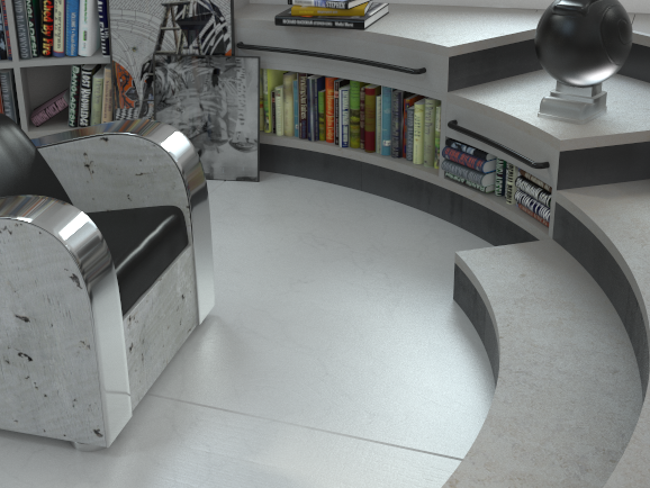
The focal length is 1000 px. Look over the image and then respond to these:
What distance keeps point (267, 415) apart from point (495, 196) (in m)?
1.43

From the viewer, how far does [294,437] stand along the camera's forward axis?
2.65 m

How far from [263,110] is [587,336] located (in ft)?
6.92

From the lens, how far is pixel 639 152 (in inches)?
132

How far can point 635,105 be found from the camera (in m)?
3.59

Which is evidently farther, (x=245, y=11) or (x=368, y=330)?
(x=245, y=11)

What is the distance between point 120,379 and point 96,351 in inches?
6.9

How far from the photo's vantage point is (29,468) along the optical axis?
2531mm

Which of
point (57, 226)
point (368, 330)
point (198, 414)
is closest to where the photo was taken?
point (57, 226)

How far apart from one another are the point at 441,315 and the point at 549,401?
0.80 m

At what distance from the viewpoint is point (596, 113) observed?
345 centimetres

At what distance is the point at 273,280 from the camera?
11.5ft

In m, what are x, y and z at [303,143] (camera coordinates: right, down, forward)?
(-0.10, -0.44, 4.37)

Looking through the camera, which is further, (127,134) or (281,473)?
(127,134)

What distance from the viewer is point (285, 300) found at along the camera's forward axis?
11.0 ft

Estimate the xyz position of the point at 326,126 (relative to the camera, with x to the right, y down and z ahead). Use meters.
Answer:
(0.01, -0.51, 4.32)

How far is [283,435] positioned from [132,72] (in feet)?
7.52

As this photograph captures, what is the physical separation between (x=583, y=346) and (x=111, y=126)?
1.51m

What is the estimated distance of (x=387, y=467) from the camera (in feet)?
8.34

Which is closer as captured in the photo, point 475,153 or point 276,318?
point 276,318

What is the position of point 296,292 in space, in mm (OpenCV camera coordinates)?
(-99, 167, 3420)

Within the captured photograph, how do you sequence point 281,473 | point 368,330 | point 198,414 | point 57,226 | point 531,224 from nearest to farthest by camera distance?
point 57,226 < point 281,473 < point 198,414 < point 368,330 < point 531,224

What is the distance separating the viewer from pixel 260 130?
4.51 m
